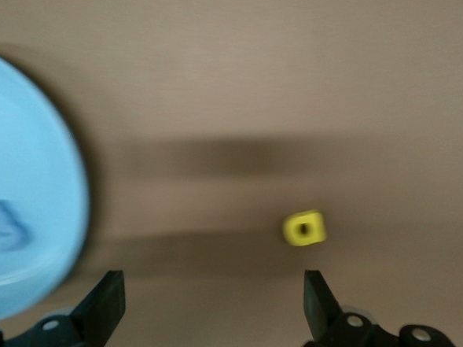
> pointing at the blue plate seen at [27, 167]: required horizontal and vertical move
137 mm left / 54 mm up.
> How far away from the viewer does the blue plate seen at [27, 167] sit?
215 mm.
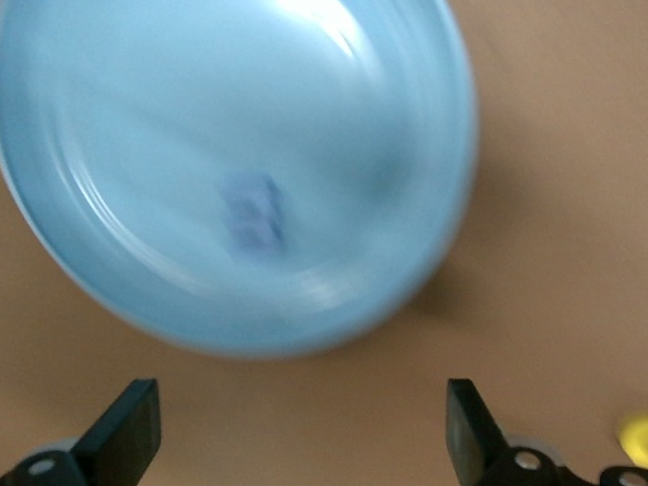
> pointing at the blue plate seen at [118, 47]: required horizontal and vertical move
81 mm left / 124 mm up.
> How far away from the viewer does the blue plate seen at [118, 47] sit?
206 mm.
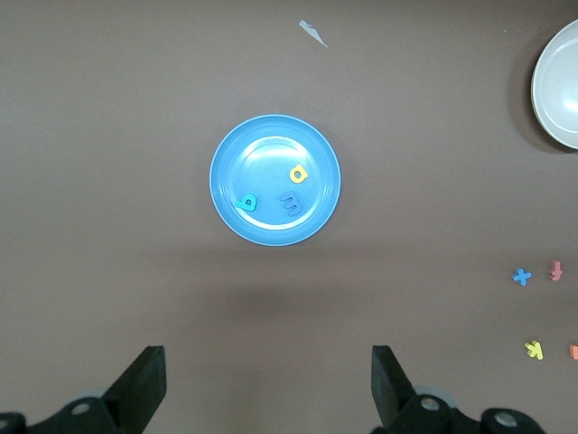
> pointing at the blue plate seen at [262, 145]: required horizontal and vertical move
36 mm left / 145 mm up.
> How far away from the viewer does the blue plate sit?
539 mm.
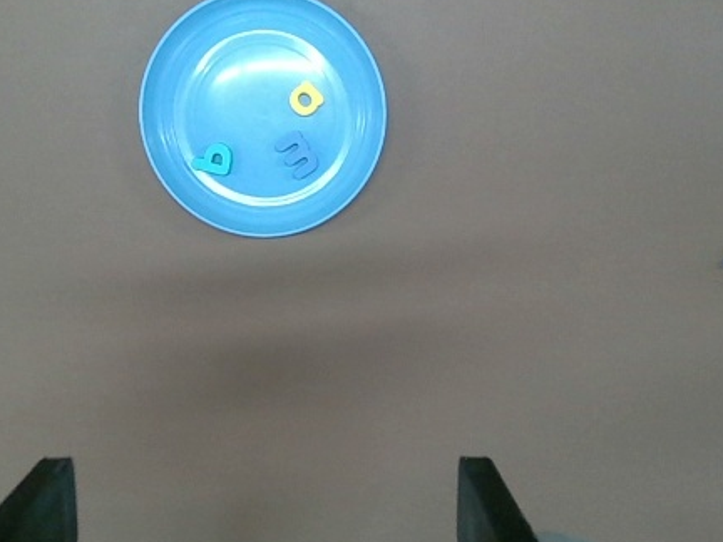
> pointing at the blue plate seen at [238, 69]: required horizontal and vertical move
49 mm left / 158 mm up.
> How far away from the viewer does the blue plate sit?
532 mm.
